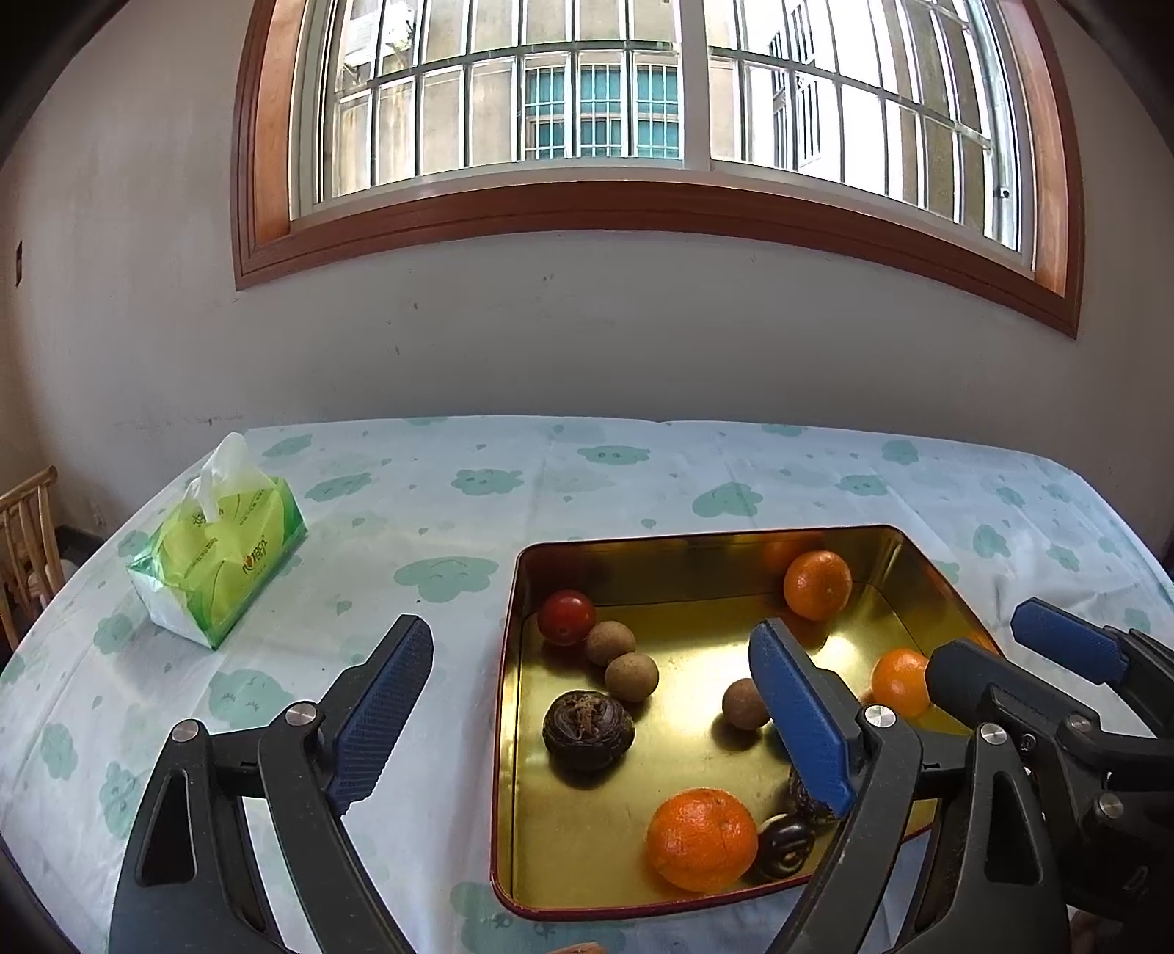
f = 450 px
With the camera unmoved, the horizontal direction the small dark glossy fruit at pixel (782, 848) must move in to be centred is left.
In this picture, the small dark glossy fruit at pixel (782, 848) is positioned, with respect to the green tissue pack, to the right.
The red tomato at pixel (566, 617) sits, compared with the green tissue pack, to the right in the photo.
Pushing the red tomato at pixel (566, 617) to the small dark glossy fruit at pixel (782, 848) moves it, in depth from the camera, closer
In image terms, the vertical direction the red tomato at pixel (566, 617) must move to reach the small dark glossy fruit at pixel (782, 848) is down.
